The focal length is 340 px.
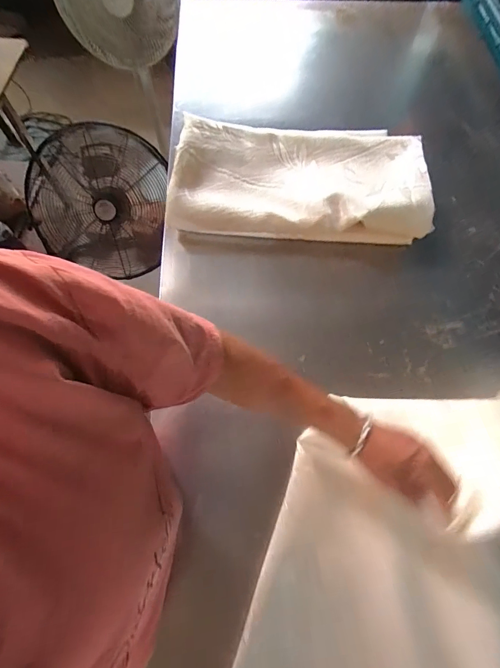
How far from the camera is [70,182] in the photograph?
1.409 metres

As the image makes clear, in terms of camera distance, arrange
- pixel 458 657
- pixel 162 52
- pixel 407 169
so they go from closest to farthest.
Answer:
1. pixel 458 657
2. pixel 407 169
3. pixel 162 52

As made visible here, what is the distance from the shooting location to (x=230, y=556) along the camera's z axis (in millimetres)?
527

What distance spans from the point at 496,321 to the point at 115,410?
640 mm

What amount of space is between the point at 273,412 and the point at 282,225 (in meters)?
0.378

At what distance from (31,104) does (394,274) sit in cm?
251.3

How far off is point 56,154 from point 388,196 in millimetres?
1351

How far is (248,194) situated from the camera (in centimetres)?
64.7

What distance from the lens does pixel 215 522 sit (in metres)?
0.560

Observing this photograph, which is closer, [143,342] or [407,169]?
[143,342]

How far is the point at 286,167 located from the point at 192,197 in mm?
211

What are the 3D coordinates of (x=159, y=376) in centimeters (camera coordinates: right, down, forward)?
(-7.3, 3.5, 27.2)

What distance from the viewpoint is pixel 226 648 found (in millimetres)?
465

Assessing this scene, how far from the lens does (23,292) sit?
0.176 m

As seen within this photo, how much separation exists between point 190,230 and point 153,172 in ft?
2.692

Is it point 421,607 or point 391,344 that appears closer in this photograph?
point 421,607

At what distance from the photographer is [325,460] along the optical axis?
1.598 feet

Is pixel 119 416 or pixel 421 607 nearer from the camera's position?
pixel 119 416

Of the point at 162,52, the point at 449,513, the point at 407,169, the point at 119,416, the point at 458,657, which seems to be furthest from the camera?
the point at 162,52

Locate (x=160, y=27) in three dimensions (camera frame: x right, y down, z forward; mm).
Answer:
(-293, -1005, 1105)

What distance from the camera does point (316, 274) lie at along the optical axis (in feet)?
2.088

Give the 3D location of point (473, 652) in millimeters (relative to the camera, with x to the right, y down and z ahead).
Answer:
(269, 383, 406)

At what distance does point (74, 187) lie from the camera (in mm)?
1434
